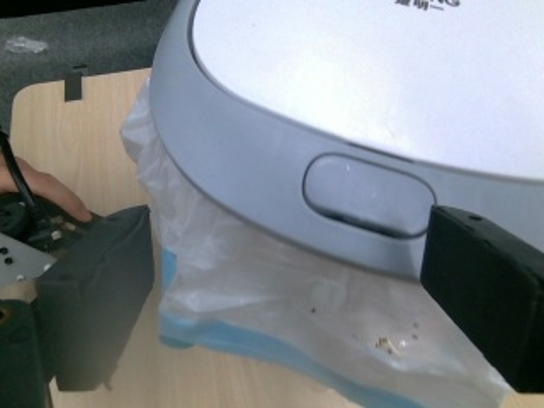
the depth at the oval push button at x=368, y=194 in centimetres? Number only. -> 11.6
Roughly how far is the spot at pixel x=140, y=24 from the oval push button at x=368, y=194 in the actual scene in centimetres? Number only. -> 156.8
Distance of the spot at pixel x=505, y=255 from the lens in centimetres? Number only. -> 7.1
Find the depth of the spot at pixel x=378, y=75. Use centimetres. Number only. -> 13.4
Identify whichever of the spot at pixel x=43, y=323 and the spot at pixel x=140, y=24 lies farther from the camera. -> spot at pixel x=140, y=24
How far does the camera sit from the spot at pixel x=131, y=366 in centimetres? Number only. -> 31.2
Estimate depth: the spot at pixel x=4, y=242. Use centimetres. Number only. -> 22.3
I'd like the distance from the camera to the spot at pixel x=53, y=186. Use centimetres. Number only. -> 27.2
